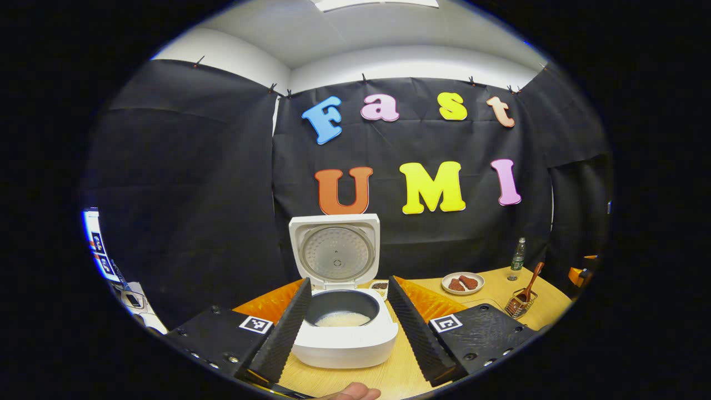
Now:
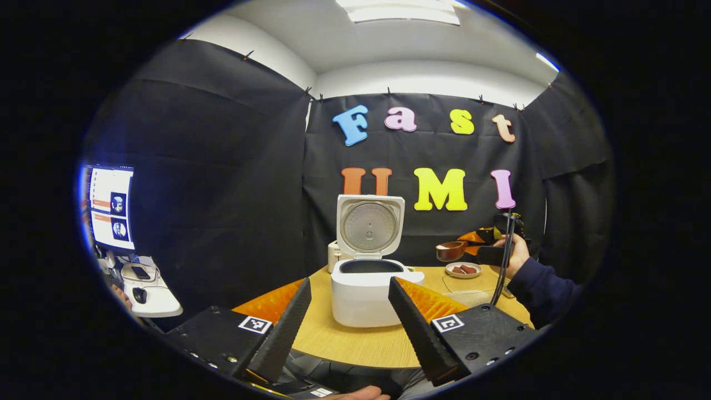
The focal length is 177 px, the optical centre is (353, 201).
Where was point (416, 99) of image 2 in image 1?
[396, 84]
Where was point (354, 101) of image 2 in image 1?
[325, 93]
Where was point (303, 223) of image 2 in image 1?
[280, 236]
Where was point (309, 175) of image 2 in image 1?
[280, 182]
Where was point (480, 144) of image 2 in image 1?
[475, 130]
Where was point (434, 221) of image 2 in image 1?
[427, 226]
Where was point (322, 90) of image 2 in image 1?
[292, 86]
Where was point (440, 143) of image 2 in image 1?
[429, 132]
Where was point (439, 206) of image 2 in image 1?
[431, 208]
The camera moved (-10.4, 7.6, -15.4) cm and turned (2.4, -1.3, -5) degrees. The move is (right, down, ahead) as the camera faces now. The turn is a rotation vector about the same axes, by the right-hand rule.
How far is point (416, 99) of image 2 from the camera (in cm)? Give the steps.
Same point in image 1: (396, 84)
Lens distortion: too large to triangulate
Estimated depth ≈ 111.4 cm
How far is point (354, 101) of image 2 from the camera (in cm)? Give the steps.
Same point in image 1: (325, 93)
Lens distortion: too large to triangulate
Estimated depth ≈ 121.0 cm
